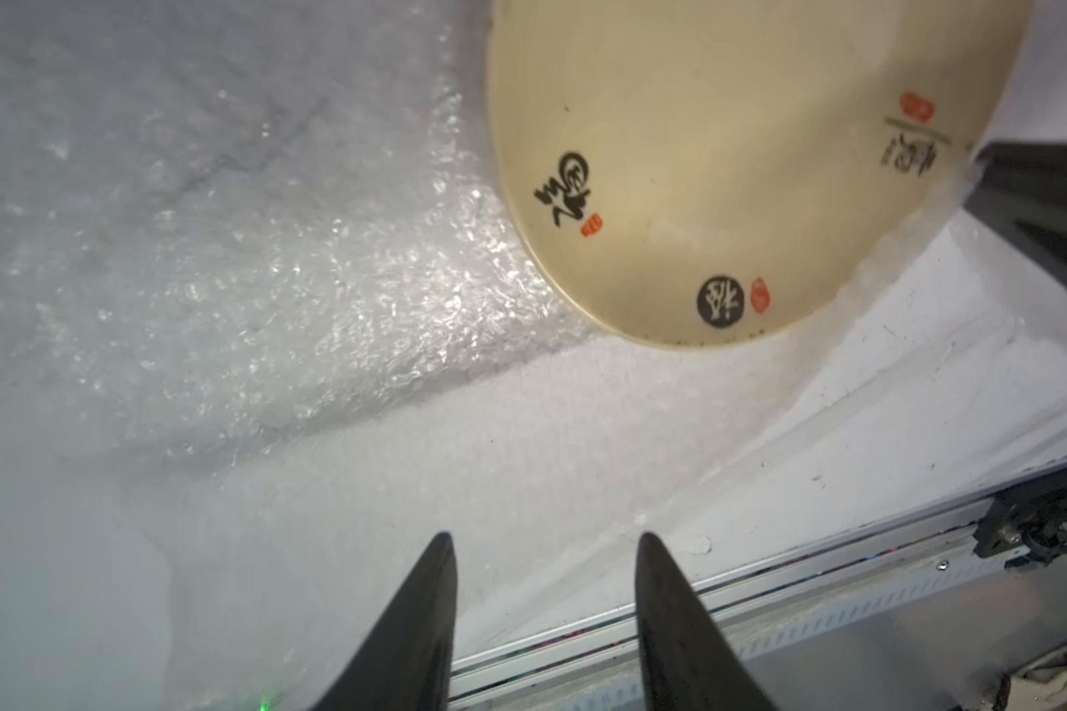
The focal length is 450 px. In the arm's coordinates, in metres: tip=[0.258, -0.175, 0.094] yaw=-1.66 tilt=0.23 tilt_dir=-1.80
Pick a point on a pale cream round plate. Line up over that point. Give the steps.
Pale cream round plate: pixel (746, 73)
Going straight down, the gripper lands at: (508, 349)
Gap right in the picture ≈ 0.071 m
Gap up in the picture ≈ 0.083 m
Picture right, in the arm's axes = (cos(yaw), sin(yaw)) = (cos(-1.66), sin(-1.66)) = (-0.089, -0.996)
Picture up, in the arm's axes = (-sin(yaw), cos(yaw)) = (0.996, -0.089)
Move = gap right × picture right + gap up × picture up = 0.071 × (-0.089, -0.996) + 0.083 × (0.996, -0.089) = (0.076, -0.078) m
Target = tip + move = (0.258, -0.175) + (0.076, -0.078) = (0.334, -0.253) m
Distance to move = √(0.076² + (-0.078)²) = 0.109 m
Lined up already (within 0.02 m)? 0.109 ≥ 0.02, so no
